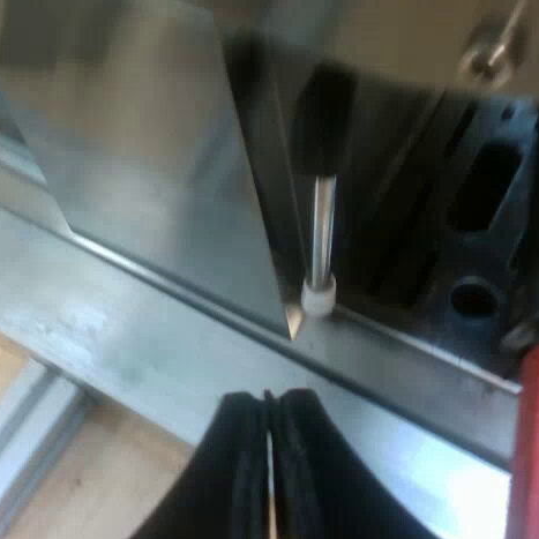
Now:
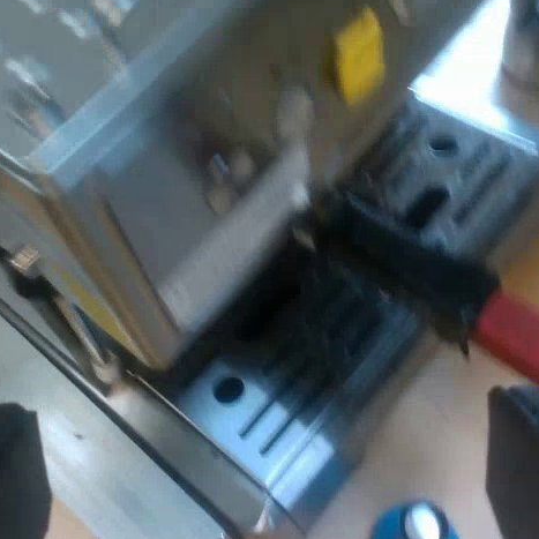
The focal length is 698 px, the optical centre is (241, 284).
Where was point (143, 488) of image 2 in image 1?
[396, 462]
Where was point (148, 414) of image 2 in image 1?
[367, 358]
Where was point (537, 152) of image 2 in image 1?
out of view
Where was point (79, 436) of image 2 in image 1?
hidden
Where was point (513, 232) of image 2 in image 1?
out of view
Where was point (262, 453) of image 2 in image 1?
out of view
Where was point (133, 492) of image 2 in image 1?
[382, 469]
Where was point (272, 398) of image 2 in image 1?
out of view
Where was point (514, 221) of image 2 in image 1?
out of view
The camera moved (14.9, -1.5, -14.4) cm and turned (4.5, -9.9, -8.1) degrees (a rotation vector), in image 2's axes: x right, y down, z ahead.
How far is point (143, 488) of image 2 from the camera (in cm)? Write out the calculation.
Match in image 1: (396, 462)
Lens distortion: small
With the camera's turn undone = (396, 462) rotated by (-4.5, 9.9, 8.1) degrees = (501, 564)
Parallax in x = 501 - 143 = 358 px
Pixels from centre = 501 - 241 = 260 px
Depth = (focal length * move right - pixels from centre * move ahead) / parallax = (698 * 14.9 - 260 * (-14.4)) / 358 = (10400.2 - (-3744)) / 358 = 14144.2 / 358 = 39.5 cm
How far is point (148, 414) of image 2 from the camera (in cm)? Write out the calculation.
Match in image 1: (367, 358)
Lens distortion: small
With the camera's turn undone = (367, 358) rotated by (-4.5, 9.9, 8.1) degrees = (482, 446)
Parallax in x = 482 - 148 = 334 px
Pixels from centre = 482 - 241 = 241 px
Depth = (focal length * move right - pixels from centre * move ahead) / parallax = (698 * 14.9 - 241 * (-14.4)) / 334 = (10400.2 - (-3470.4)) / 334 = 13870.6 / 334 = 41.5 cm
